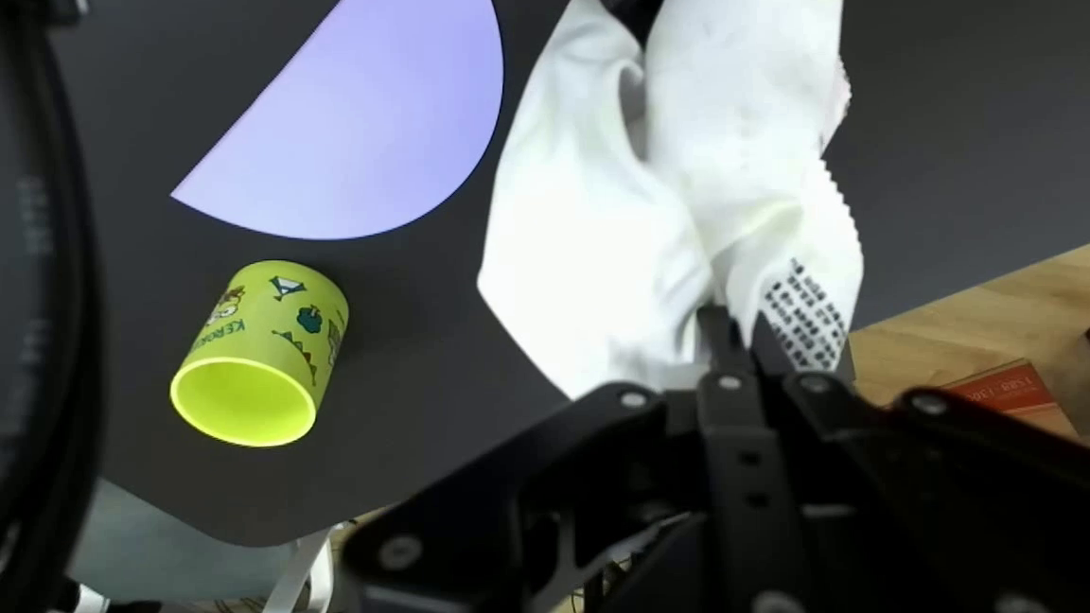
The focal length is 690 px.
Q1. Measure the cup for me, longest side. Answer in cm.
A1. ~13 centimeters

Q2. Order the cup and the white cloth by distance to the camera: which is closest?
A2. The white cloth

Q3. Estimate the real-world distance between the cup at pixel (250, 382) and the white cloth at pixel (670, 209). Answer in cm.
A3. ~42 centimeters

